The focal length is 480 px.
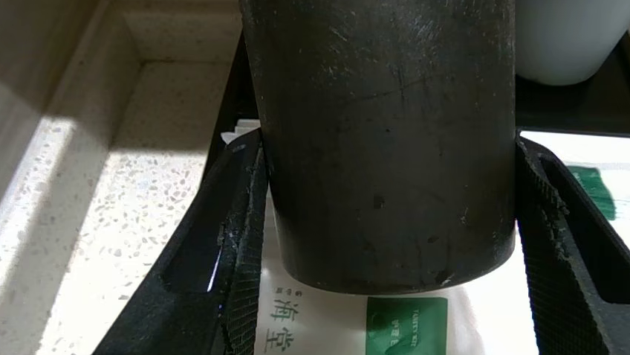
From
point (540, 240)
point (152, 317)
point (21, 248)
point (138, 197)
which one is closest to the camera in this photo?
point (152, 317)

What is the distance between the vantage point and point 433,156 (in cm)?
9.8

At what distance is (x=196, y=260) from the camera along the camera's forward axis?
0.299ft

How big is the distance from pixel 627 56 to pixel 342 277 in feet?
0.74

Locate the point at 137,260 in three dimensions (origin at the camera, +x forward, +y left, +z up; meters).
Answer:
(0.268, 0.095, -0.045)

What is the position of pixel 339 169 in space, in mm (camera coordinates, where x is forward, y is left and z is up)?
(101, -5, 2)

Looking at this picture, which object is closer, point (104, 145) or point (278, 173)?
point (278, 173)

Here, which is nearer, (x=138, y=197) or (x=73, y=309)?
(x=73, y=309)

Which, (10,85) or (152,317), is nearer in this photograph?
(152,317)

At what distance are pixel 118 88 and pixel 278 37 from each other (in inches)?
9.71

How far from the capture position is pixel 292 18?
3.76 inches

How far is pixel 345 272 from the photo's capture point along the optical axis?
0.354 ft

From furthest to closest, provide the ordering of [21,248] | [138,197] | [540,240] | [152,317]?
[138,197], [21,248], [540,240], [152,317]

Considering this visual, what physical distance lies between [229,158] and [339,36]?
0.04 meters

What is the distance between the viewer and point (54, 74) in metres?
0.27

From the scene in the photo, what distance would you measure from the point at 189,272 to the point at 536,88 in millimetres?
215

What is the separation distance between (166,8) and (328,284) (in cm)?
26.2

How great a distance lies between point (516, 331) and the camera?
17.0 centimetres

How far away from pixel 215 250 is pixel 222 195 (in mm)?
15

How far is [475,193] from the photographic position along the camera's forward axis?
103 mm

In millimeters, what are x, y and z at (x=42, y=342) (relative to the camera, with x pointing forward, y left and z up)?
(246, 133, -81)

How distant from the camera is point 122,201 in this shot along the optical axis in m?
0.29

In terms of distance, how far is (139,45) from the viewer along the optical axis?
0.34 meters
